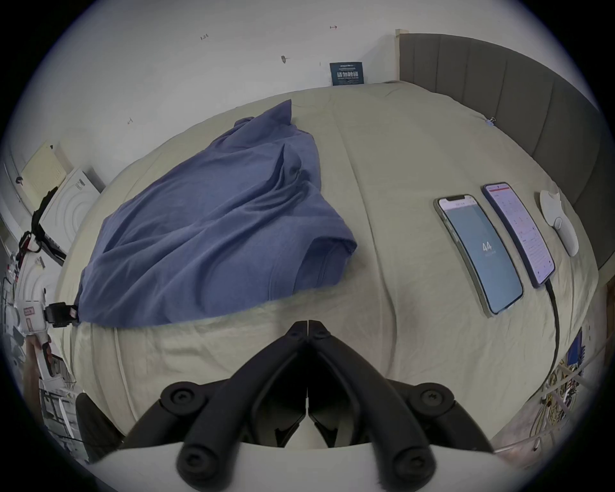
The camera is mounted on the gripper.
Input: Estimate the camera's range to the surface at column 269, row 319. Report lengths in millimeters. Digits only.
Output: 137
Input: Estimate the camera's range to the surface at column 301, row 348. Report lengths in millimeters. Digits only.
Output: 79
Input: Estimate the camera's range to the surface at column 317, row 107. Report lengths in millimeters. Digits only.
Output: 354
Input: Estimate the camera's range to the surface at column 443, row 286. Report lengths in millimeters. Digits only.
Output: 123
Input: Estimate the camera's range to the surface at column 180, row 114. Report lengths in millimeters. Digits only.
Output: 654
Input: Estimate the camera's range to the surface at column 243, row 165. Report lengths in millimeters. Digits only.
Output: 255
